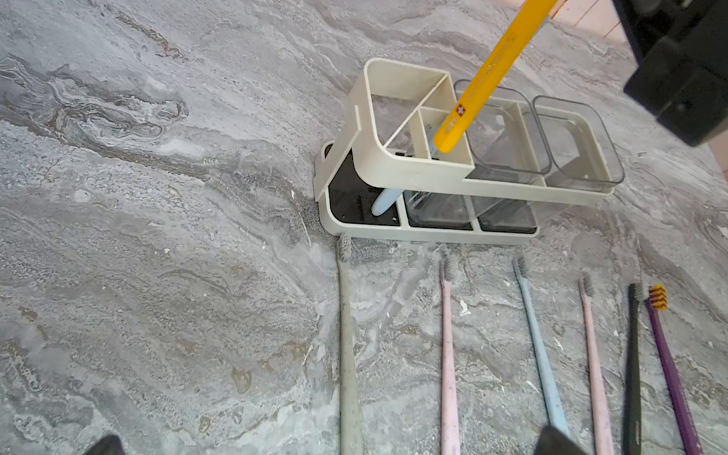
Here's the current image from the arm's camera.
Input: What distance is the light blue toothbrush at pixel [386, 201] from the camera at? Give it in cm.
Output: Approximately 34.8 cm.
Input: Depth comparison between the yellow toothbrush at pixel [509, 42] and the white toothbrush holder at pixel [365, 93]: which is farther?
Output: The white toothbrush holder.
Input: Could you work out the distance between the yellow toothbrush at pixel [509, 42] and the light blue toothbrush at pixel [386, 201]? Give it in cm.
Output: Approximately 16.5 cm.
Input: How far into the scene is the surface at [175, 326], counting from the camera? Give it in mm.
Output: Approximately 272 mm.
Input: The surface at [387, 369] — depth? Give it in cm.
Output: Approximately 32.3 cm.
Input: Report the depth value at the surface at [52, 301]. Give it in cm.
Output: Approximately 24.7 cm.
